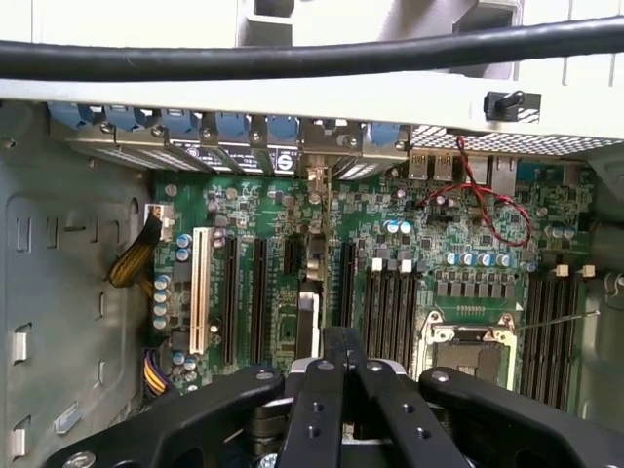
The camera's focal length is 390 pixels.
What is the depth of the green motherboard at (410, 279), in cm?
28.9
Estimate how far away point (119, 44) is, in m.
0.275
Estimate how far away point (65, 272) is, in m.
0.176
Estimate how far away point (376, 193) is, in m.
0.276
